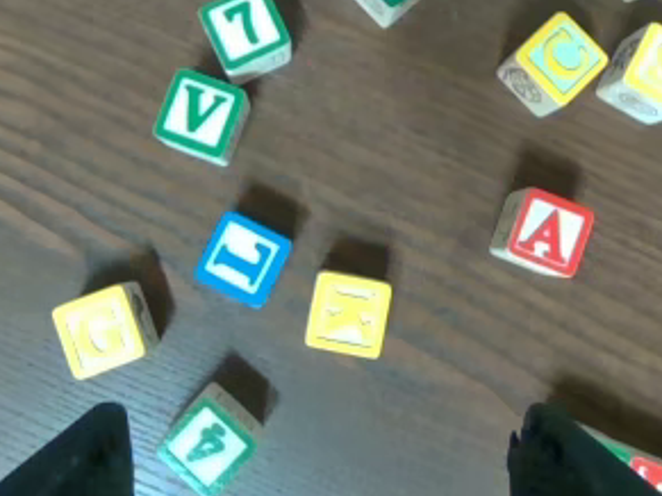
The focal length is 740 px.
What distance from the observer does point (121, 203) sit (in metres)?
0.325

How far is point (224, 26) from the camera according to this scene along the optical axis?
0.297 m

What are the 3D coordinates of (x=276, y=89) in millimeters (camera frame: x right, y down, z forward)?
(-25, -71, 328)

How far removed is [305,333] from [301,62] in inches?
4.75

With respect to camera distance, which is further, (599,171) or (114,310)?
(599,171)

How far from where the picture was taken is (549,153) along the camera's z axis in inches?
13.10

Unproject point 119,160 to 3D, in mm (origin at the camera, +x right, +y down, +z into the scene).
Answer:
(-94, -39, 325)

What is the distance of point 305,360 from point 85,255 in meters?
0.107

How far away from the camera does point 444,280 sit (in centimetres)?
33.1

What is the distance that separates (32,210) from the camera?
0.324 meters

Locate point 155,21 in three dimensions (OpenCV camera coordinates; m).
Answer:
(-0.079, -0.102, 0.325)

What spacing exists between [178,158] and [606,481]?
276mm

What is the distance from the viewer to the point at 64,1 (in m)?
0.324

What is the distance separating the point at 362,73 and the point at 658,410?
0.652ft

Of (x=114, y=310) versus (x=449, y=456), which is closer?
(x=114, y=310)

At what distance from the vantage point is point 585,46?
0.302 m

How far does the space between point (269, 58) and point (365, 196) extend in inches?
2.92

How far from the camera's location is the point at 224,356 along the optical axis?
32.7 centimetres

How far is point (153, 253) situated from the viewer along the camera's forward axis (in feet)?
1.070

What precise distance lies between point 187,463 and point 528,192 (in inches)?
6.86

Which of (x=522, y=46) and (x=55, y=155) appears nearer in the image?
(x=522, y=46)
